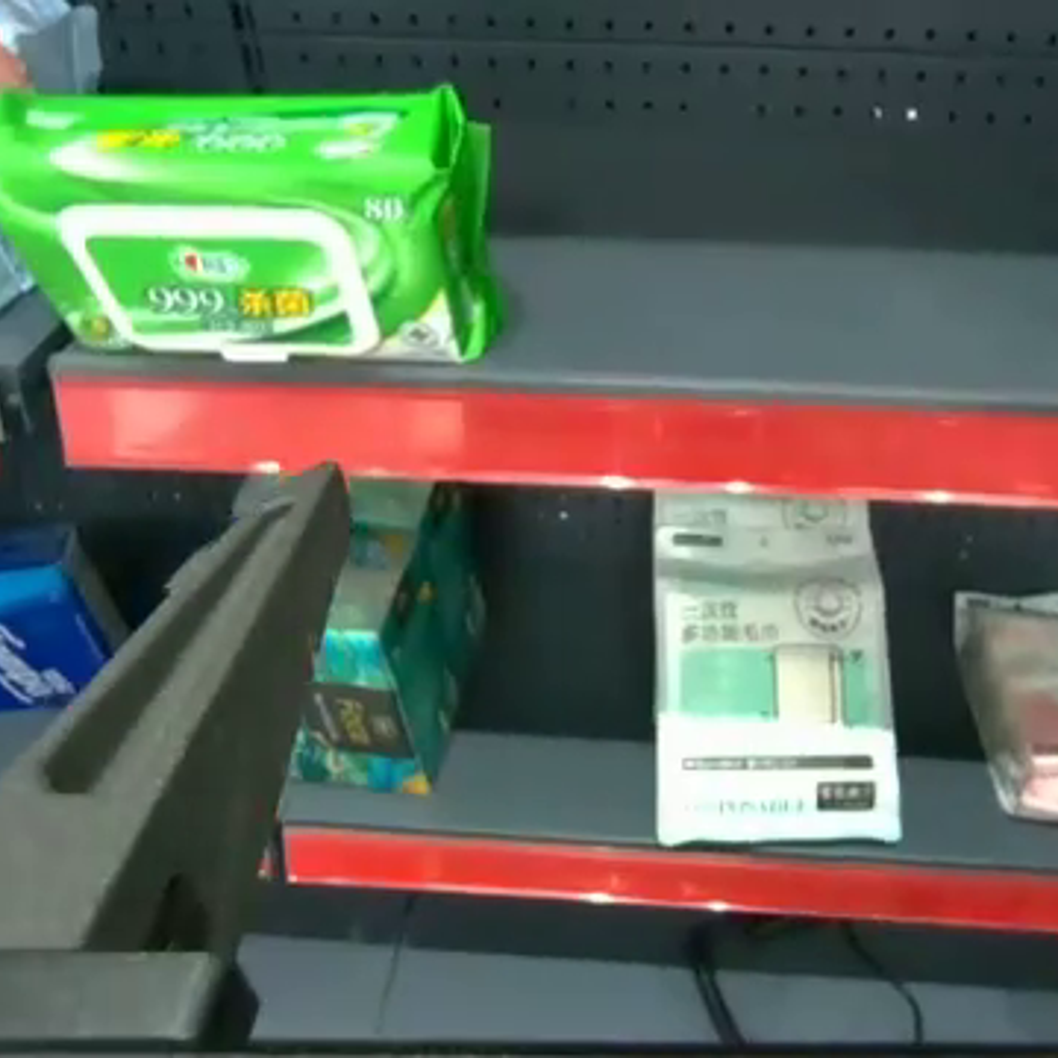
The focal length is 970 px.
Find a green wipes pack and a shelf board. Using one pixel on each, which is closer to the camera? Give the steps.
Green wipes pack: pixel (239, 224), depth ≈ 36.5 cm
Shelf board: pixel (794, 368), depth ≈ 42.2 cm
Compare the depths: 36.5 < 42.2
Answer: green wipes pack
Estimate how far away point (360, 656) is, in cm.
60.7
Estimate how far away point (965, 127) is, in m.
0.620
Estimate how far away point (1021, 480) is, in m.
0.413
